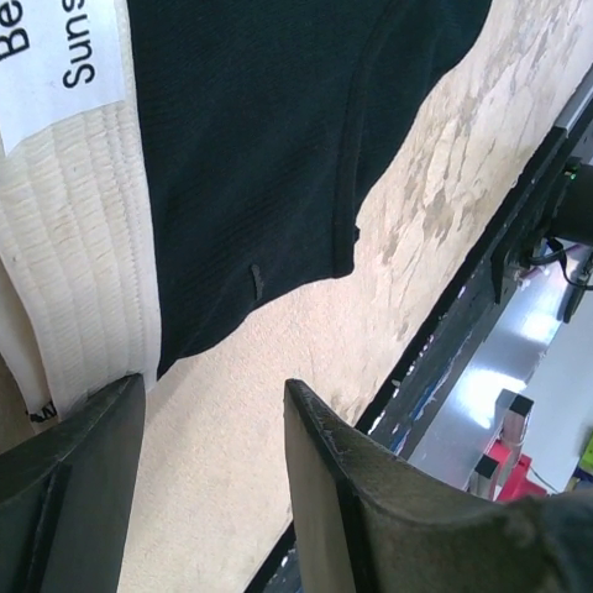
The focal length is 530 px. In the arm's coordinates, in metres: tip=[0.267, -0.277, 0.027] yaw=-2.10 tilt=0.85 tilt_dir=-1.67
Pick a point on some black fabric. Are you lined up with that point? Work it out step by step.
Black fabric: pixel (283, 85)
Going straight down, the gripper lands at: (179, 366)
Gap right in the picture ≈ 0.042 m
Gap up in the picture ≈ 0.073 m
Picture right, in the arm's axes = (cos(yaw), sin(yaw)) = (cos(-2.10), sin(-2.10)) = (-0.505, -0.863)
Picture up, in the arm's axes = (-sin(yaw), cos(yaw)) = (0.863, -0.505)
Move = gap right × picture right + gap up × picture up = 0.042 × (-0.505, -0.863) + 0.073 × (0.863, -0.505) = (0.042, -0.073) m
Goal = tip + move = (0.267, -0.277) + (0.042, -0.073) = (0.309, -0.350) m
Length of the move = √(0.042² + (-0.073)²) = 0.084 m
Lined up (within 0.02 m)? 0.084 ≥ 0.02, so no
